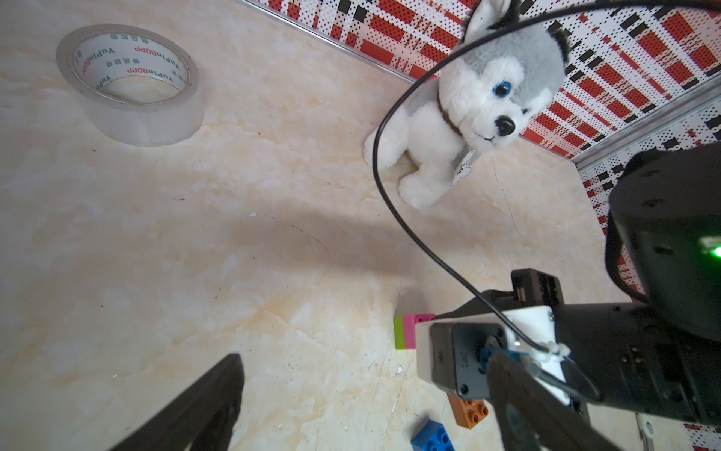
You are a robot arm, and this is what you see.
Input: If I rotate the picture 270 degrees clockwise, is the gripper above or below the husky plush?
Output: below
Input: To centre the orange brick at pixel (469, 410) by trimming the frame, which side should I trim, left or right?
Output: left
